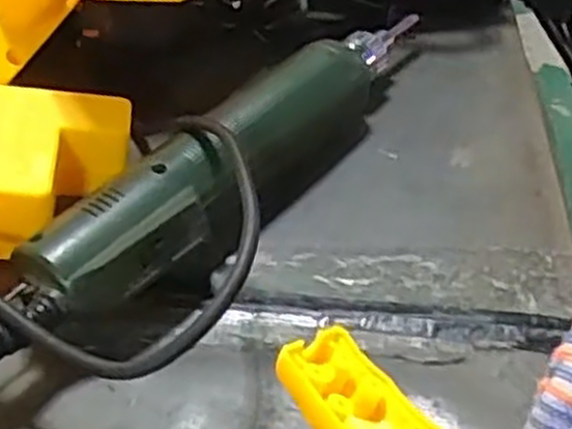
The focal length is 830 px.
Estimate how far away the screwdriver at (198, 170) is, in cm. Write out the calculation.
Opposite edges: (32, 286), (419, 17)
Real span parallel to the image plane ≈ 20.2 cm
Apparent span = √((419 - 32)² + (286 - 17)²) = 471 px
Distance from the camera = focal length · real span / apparent span = 830 · 20.2 / 471 = 35.6 cm
